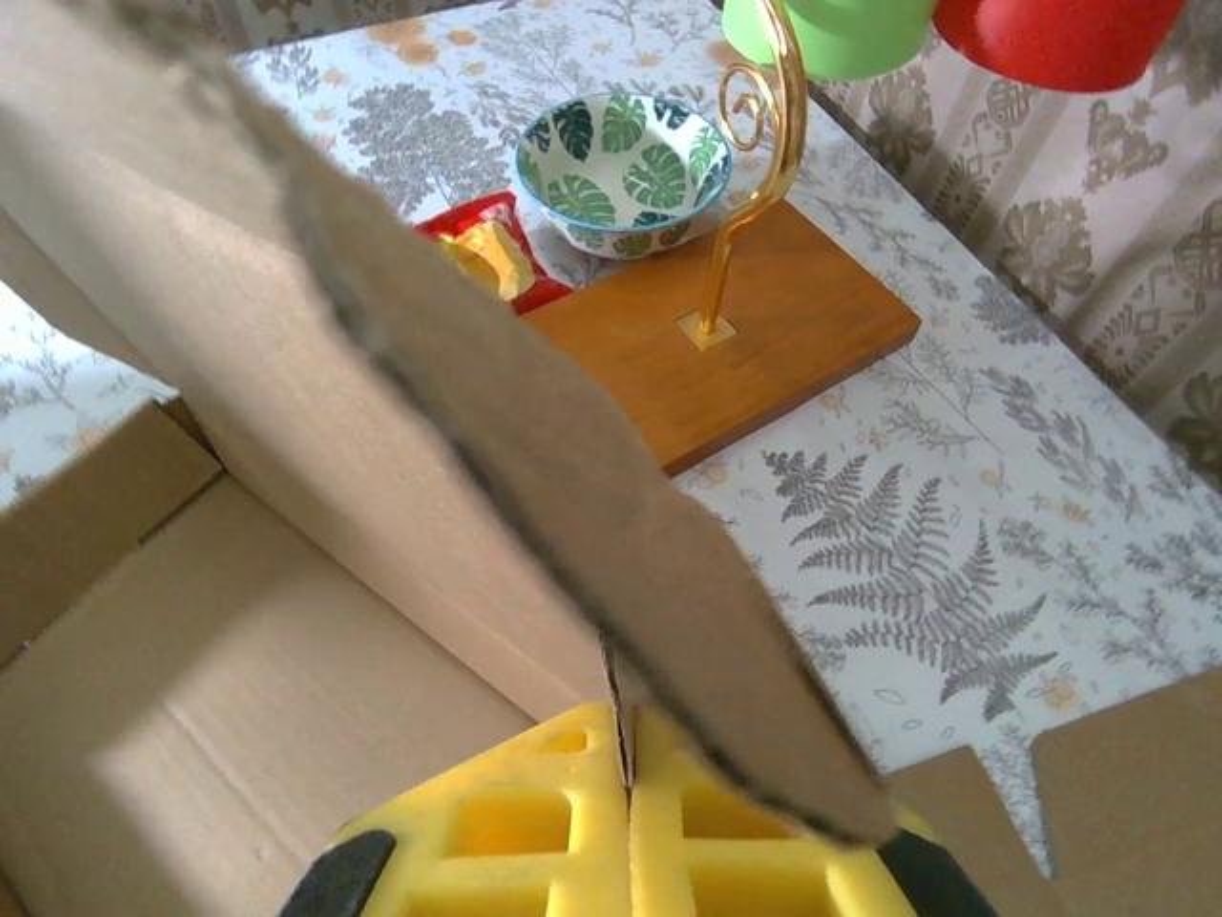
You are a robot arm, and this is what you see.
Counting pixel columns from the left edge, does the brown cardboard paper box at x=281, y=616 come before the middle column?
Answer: Yes
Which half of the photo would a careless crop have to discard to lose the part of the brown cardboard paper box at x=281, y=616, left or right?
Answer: Left
